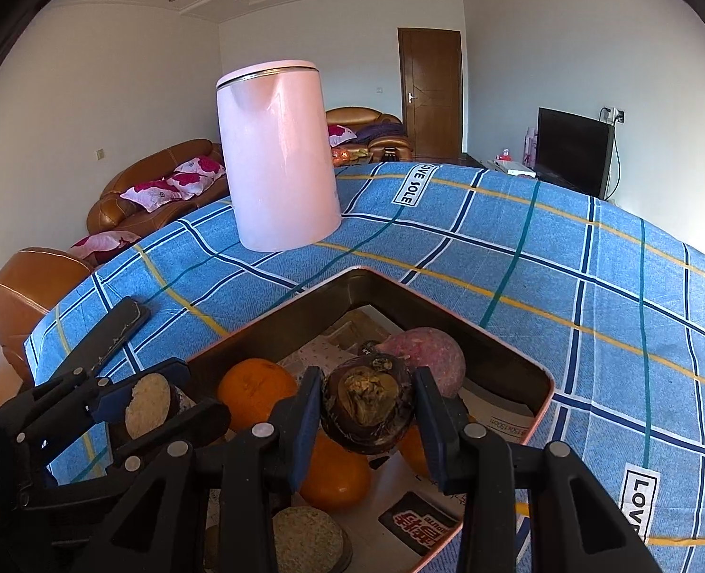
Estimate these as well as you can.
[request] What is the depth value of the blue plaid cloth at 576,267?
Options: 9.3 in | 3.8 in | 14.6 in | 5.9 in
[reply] 9.3 in
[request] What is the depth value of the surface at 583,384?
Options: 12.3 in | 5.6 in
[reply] 5.6 in
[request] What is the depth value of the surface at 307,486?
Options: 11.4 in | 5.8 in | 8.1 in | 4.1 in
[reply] 4.1 in
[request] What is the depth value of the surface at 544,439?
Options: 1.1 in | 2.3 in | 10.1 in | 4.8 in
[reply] 4.8 in
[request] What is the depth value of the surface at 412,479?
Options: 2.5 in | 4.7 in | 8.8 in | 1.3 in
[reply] 4.7 in
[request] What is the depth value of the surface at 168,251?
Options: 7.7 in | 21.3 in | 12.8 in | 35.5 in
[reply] 12.8 in
